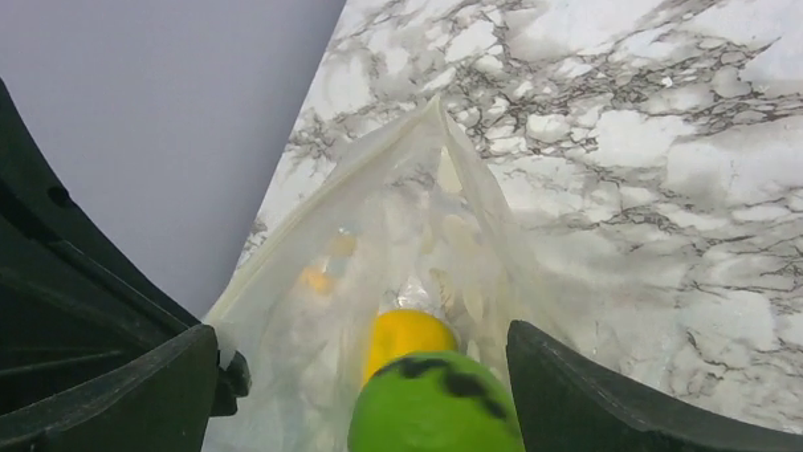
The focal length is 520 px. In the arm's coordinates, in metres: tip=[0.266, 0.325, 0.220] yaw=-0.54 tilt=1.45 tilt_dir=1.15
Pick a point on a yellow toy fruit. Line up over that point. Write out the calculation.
Yellow toy fruit: pixel (406, 336)
Spot straight below the gripper: (636, 440)
Offset right in the image ≈ -0.115 m
Offset up in the image ≈ 0.079 m
Image right, in the arm's axes = (cos(yaw), sin(yaw)) = (cos(-0.54), sin(-0.54)) = (0.858, -0.514)
Image up, in the arm's axes = (-sin(yaw), cos(yaw)) = (0.514, 0.858)
Move = offset right × image right + offset up × image up = -0.115 × (0.858, -0.514) + 0.079 × (0.514, 0.858) = (-0.058, 0.127) m
Target = tip + move = (0.266, 0.325) + (-0.058, 0.127) = (0.208, 0.452) m
Distance to move = √((-0.058)² + 0.127²) = 0.140 m
Already lined up (within 0.02 m)? 0.140 ≥ 0.02, so no
